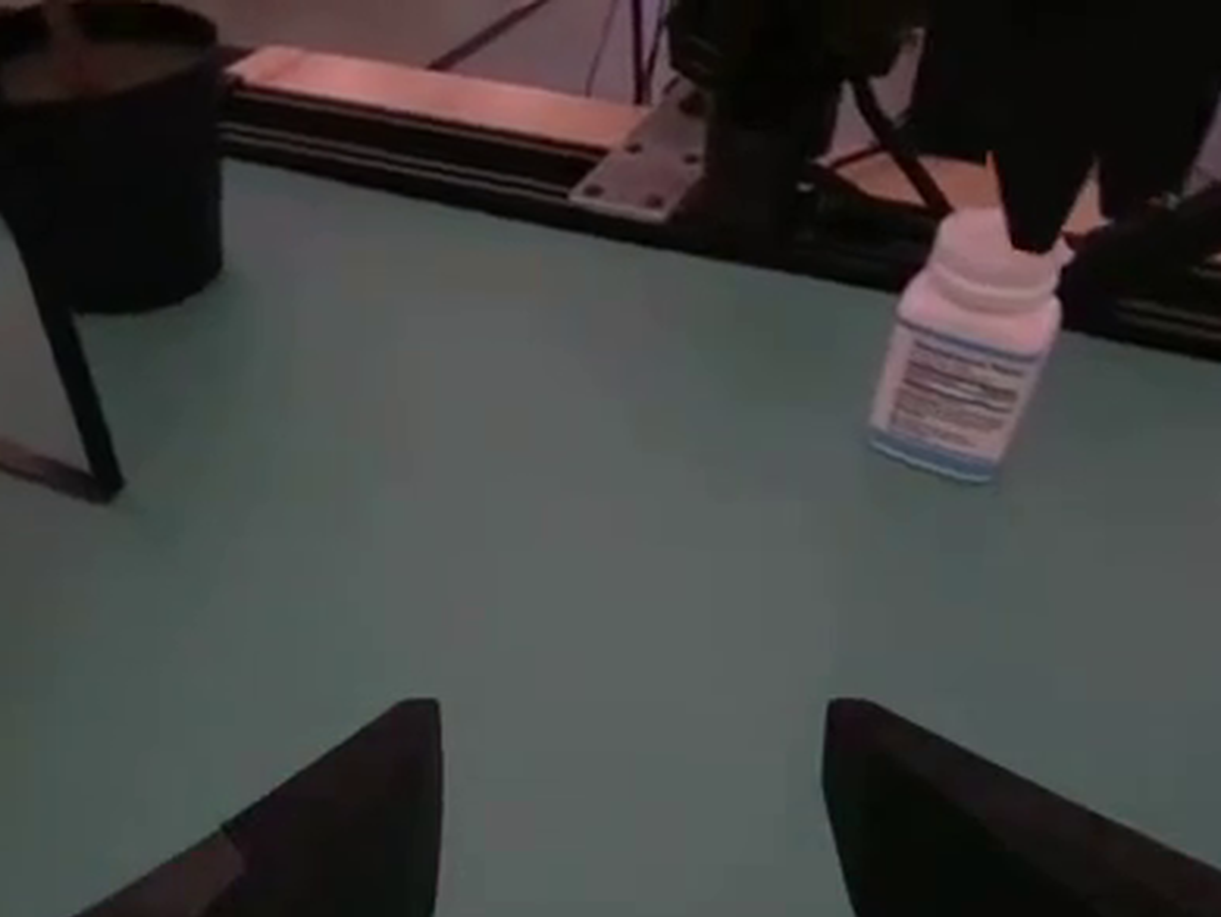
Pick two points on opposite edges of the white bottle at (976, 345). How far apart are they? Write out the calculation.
Actual span ≈ 5.0 cm
Endpoints: (895, 313), (1037, 370)
Span in pixels = √((1037 - 895)² + (370 - 313)²) = 153 px
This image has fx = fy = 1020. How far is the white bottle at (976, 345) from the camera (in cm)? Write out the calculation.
Distance from the camera = focal length × actual span / span in pixels = 1020 × 5.0 / 153 = 33.3 cm
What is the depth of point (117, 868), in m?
0.257
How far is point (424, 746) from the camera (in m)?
0.093
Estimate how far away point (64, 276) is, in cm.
43.3
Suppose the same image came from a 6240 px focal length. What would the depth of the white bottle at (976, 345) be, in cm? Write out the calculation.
Distance from the camera = focal length × actual span / span in pixels = 6240 × 5.0 / 153 = 203.9 cm
